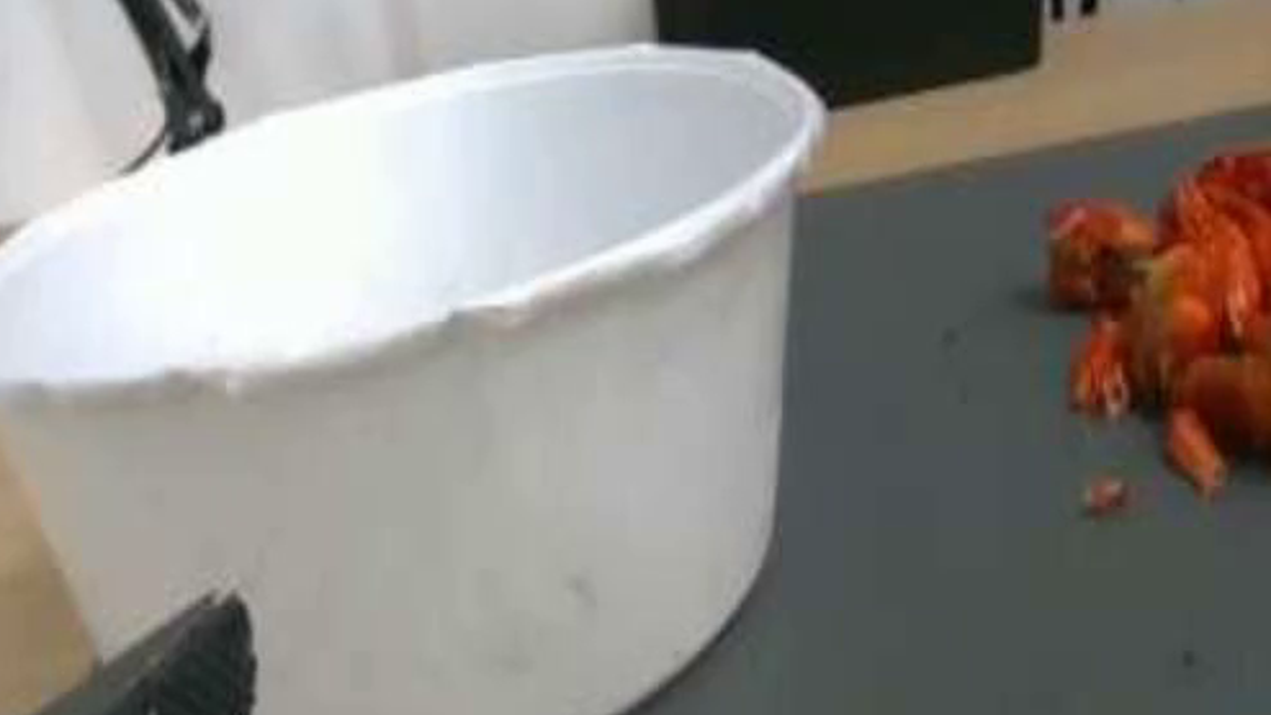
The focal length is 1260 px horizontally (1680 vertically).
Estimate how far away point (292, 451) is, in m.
0.247
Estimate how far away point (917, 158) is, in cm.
64.8
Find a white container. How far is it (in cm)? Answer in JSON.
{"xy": [415, 399], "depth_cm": 24.7}
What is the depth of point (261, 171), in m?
0.435
